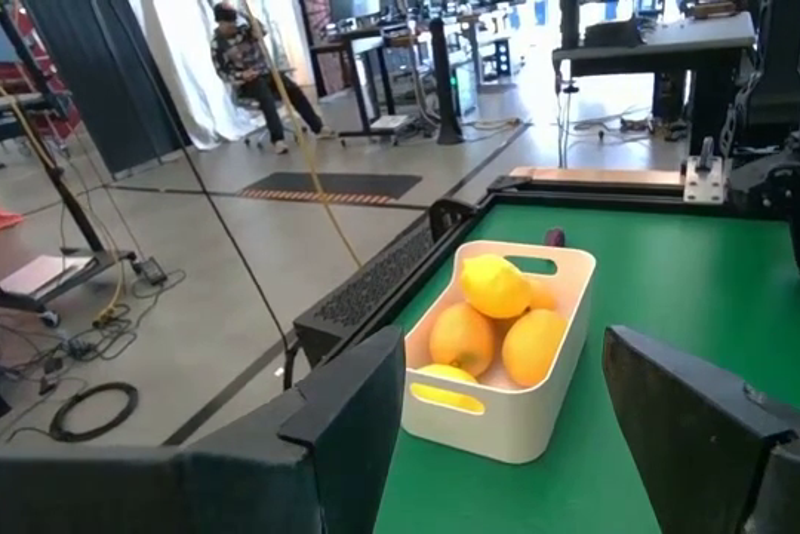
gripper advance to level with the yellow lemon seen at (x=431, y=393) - 19.9 cm.
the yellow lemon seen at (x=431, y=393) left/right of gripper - Left.
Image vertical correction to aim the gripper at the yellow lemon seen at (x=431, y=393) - Down.
